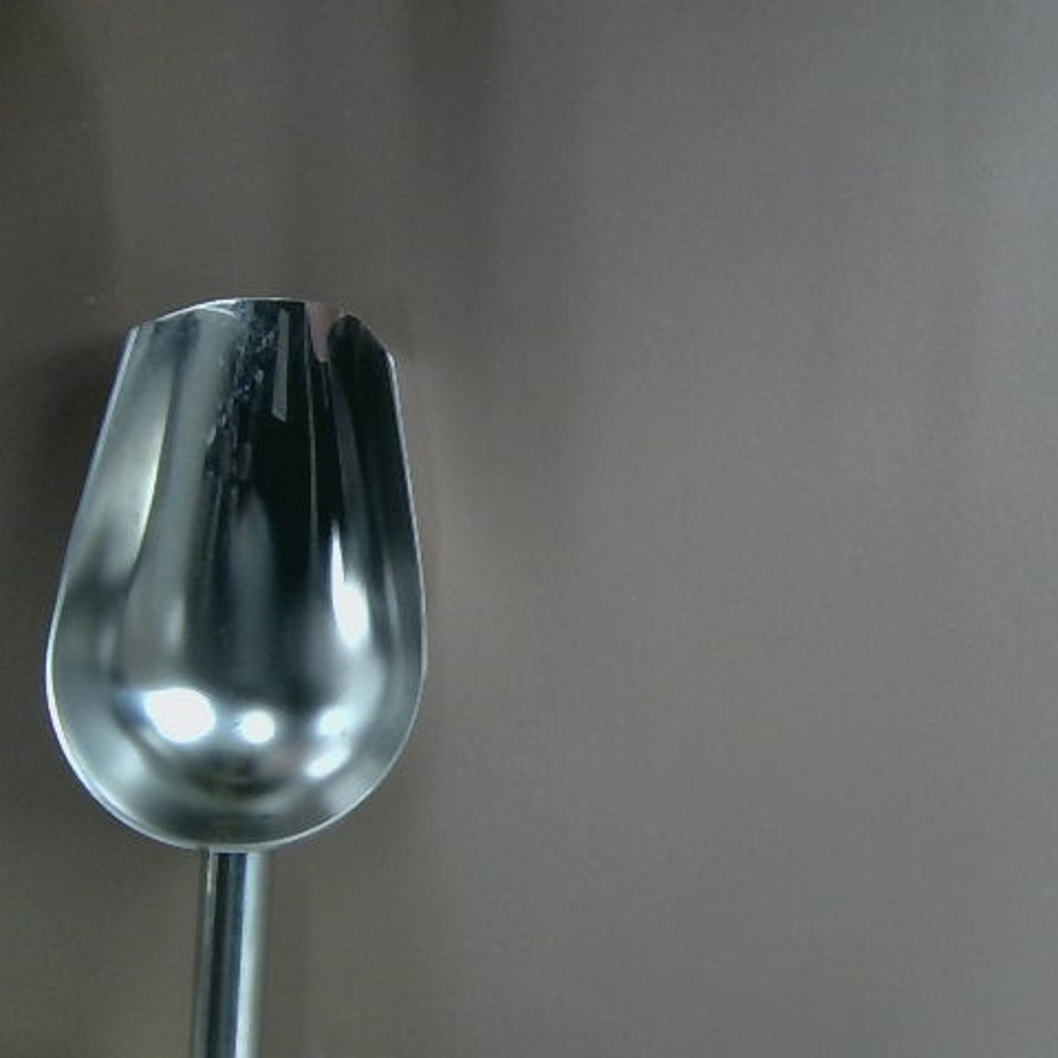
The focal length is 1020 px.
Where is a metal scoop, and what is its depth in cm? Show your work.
Pixel: (243, 598)
Edge pixels: (47, 677), (424, 677)
Span in the image = 424 − 47 = 377 px
True span ≈ 9.6 cm
Depth = focal length × true span / span in the image = 1020 × 9.6 / 377 = 26.0 cm
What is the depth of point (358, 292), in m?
0.29
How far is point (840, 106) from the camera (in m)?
0.29
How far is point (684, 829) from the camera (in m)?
0.33
